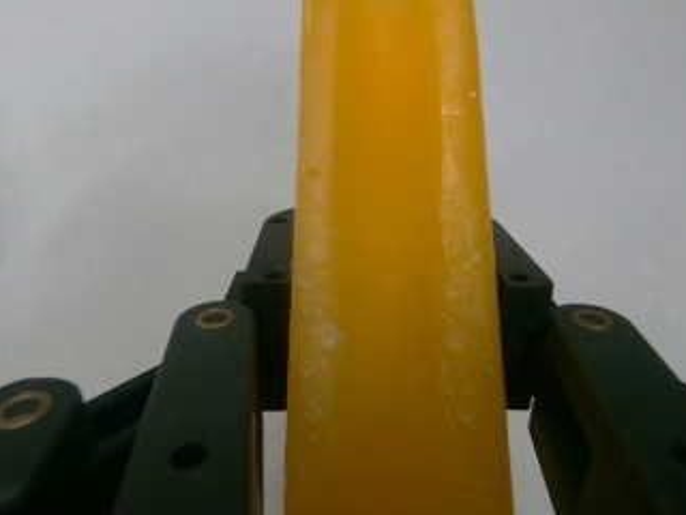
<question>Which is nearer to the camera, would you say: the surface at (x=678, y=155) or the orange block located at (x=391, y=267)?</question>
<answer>The orange block located at (x=391, y=267).</answer>
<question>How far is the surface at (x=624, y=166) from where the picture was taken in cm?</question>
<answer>21.1cm.</answer>
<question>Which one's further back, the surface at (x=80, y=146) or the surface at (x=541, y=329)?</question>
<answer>The surface at (x=80, y=146).</answer>
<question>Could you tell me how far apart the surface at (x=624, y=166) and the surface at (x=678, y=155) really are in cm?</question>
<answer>2.8cm.</answer>
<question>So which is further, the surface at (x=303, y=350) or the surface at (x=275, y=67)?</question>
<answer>The surface at (x=275, y=67).</answer>
